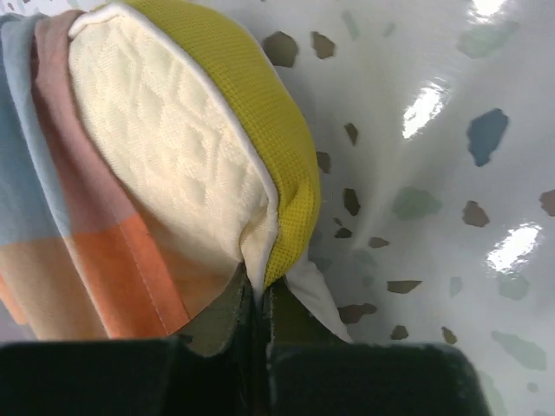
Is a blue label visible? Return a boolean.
false
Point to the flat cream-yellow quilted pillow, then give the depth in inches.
column 165, row 147, 4.7 inches
